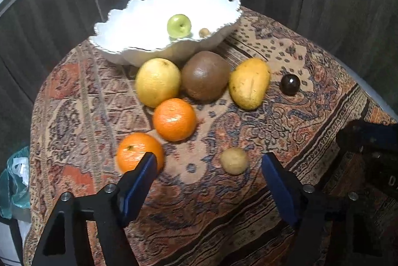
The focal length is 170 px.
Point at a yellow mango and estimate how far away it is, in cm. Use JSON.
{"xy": [249, 83], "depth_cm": 19.1}
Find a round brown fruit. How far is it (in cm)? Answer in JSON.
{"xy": [205, 75], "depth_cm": 18.9}
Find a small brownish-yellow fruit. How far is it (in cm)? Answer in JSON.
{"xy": [235, 160], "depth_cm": 14.5}
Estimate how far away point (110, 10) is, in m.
0.406
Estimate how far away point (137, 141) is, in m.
0.144
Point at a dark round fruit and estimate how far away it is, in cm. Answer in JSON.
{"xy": [290, 84], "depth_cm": 20.3}
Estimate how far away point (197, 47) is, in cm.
21.1
